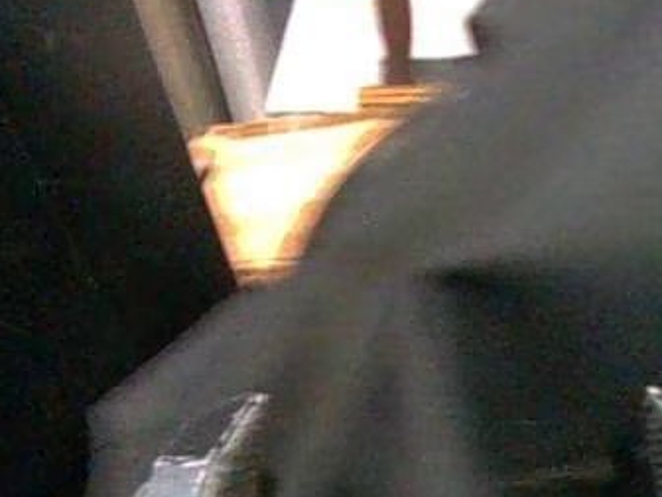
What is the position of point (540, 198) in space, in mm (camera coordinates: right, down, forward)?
(30, -7, 116)

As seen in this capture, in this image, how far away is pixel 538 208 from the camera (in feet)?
0.377

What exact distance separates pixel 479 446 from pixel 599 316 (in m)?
0.024

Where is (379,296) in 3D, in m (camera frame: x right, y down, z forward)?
(0.007, 0.007, 0.119)

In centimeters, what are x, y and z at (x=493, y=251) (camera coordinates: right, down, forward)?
(2.2, 0.0, 11.1)

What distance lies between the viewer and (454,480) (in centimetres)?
9.8

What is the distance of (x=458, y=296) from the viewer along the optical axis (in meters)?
0.112

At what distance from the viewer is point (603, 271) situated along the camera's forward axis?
108 millimetres

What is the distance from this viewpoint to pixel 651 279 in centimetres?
10.7

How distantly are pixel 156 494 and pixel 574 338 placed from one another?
0.061 metres

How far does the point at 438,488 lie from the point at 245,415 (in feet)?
0.084

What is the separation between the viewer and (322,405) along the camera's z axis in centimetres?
11.5

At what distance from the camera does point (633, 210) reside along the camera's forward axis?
0.110m

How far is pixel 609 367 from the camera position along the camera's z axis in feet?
0.363

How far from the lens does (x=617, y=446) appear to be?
0.372 feet
